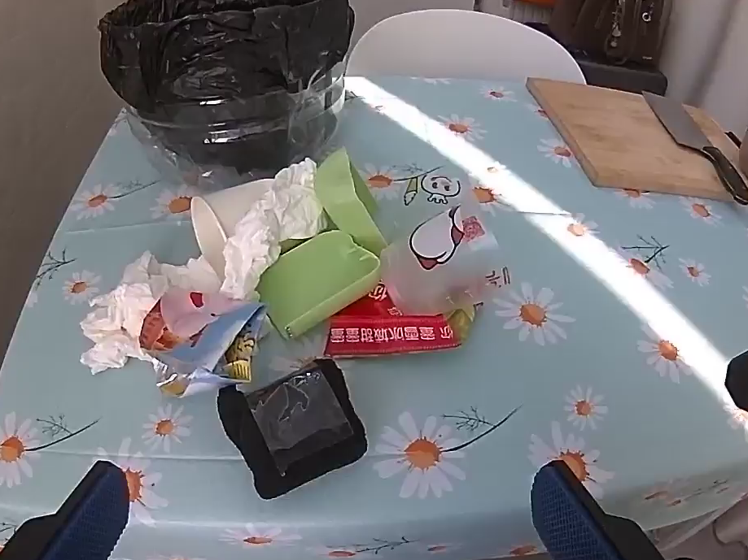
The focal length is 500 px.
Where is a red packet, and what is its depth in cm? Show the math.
Location: (391, 334)
Edges: (327, 324), (470, 314)
Size in pixels = sqrt((470 - 327)**2 + (324 - 314)**2) = 143 px
True size ~ 10.6 cm
Distance = focal length * true size / size in pixels = 500 * 10.6 / 143 = 37.1 cm
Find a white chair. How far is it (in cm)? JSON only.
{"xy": [460, 41], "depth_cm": 68.7}
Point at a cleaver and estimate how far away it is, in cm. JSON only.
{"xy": [696, 143], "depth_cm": 54.0}
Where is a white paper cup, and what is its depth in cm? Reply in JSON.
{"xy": [220, 220], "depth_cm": 37.2}
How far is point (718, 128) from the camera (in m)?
0.593
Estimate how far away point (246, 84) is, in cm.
36.6
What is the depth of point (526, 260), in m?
0.428
